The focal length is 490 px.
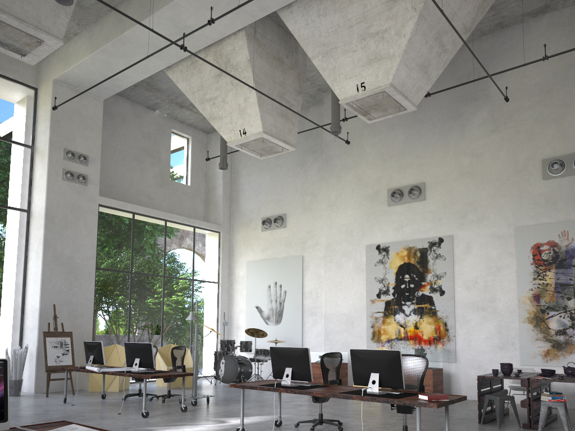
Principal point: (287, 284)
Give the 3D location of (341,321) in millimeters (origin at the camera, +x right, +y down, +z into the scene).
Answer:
(1475, 1024, 13562)

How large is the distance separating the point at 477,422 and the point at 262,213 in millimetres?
10139

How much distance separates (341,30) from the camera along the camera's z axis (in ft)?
30.3

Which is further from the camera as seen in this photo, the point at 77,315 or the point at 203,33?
the point at 77,315

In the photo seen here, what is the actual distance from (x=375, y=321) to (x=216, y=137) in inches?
355

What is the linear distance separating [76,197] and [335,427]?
9160 mm

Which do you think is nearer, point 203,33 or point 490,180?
point 203,33

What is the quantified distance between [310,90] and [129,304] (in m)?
8.10

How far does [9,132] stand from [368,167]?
85.0 feet

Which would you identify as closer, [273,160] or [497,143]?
[497,143]

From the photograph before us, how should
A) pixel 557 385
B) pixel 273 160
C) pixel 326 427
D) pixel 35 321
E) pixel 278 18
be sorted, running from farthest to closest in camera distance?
pixel 273 160, pixel 35 321, pixel 278 18, pixel 557 385, pixel 326 427

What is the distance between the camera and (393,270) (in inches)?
499

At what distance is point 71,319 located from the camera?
1247cm

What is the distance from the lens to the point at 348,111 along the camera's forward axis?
45.9ft

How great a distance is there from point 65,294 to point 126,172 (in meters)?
4.48

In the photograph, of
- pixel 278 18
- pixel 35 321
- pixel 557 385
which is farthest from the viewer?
pixel 35 321

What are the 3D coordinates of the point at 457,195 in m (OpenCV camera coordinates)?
(4.08, -2.14, 11.82)

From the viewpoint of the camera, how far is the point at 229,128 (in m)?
11.2

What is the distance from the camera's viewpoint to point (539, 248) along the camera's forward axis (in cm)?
1058

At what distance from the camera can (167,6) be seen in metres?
9.65

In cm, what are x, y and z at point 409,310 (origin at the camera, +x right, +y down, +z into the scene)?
(305, 65, 1232)

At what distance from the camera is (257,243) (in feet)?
53.7

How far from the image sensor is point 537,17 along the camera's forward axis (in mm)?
11038
